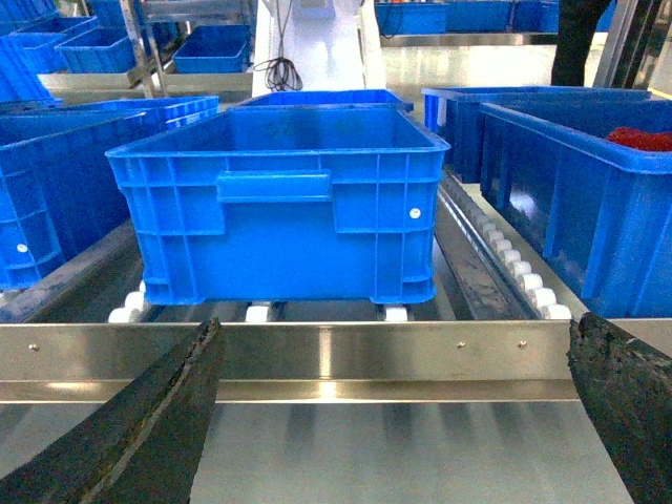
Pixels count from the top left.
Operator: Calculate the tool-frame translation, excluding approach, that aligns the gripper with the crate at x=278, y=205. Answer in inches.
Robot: To center the crate at x=278, y=205 on the tool axis, the gripper moves 2.9 in left and 3.2 in down.
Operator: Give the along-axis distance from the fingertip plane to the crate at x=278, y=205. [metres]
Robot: Still 0.287 m.
